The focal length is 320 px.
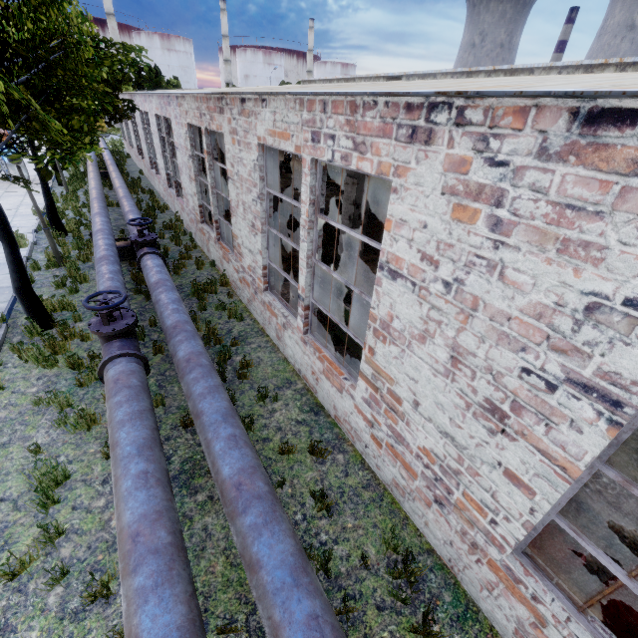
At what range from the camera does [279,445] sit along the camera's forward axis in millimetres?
5480

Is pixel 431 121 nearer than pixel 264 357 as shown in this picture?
Yes

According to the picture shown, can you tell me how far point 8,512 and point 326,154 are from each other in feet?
21.3

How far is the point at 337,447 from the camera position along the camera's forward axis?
18.1ft

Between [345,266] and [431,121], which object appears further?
[345,266]

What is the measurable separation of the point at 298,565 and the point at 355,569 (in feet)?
4.95

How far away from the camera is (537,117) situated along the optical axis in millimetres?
2146

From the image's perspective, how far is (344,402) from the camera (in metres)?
5.48

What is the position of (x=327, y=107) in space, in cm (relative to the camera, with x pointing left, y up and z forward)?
(-11, 265, 399)

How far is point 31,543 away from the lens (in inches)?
160

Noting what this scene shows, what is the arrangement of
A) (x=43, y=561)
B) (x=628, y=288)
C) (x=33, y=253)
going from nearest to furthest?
(x=628, y=288) < (x=43, y=561) < (x=33, y=253)

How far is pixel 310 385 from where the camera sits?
6.57 m

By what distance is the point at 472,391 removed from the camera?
3.15 m

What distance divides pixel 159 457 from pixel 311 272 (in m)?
3.55

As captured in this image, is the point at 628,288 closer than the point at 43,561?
Yes

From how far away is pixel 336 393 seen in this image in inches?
223

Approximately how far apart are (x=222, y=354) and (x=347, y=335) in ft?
9.13

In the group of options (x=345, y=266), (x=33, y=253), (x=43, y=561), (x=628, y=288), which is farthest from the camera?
(x=33, y=253)

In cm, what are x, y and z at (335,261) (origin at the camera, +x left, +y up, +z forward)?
(-62, 217, 1206)

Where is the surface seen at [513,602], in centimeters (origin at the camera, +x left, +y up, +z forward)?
(-204, -297, 334)

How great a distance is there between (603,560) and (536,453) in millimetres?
942

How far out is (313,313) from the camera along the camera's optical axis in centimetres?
615

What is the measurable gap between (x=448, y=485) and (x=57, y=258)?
41.2 feet
